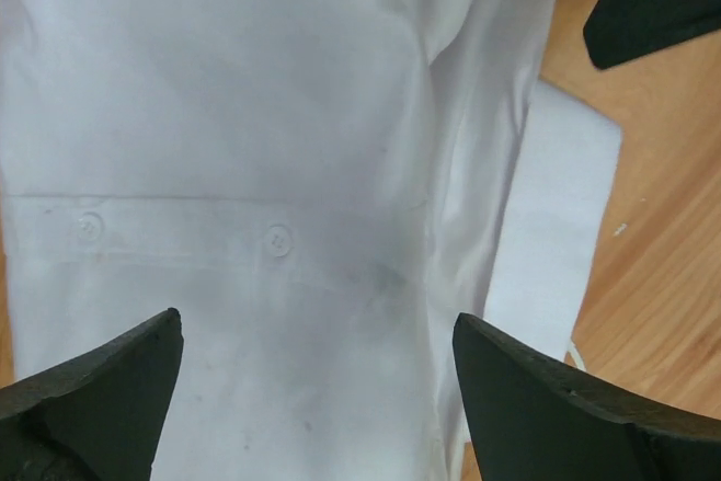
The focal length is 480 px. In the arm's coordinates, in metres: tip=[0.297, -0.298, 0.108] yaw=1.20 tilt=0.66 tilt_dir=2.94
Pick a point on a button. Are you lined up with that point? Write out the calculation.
Button: at (279, 243)
Spot straight below the gripper: (327, 295)
Error right in the picture ≈ -0.019 m
Error up in the picture ≈ 0.018 m
Picture right, in the arm's axes = (cos(yaw), sin(yaw)) = (cos(1.20), sin(1.20)) = (0.362, 0.932)
Picture up, in the arm's axes = (-sin(yaw), cos(yaw)) = (-0.932, 0.362)
Move = error right · picture right + error up · picture up = -0.019 · (0.362, 0.932) + 0.018 · (-0.932, 0.362) = (-0.024, -0.011) m
Goal = tip + move = (0.297, -0.298) + (-0.024, -0.011) = (0.273, -0.309) m
Distance to move = √((-0.024)² + (-0.011)²) = 0.026 m
Lined up (within 0.02 m)? 0.026 ≥ 0.02, so no
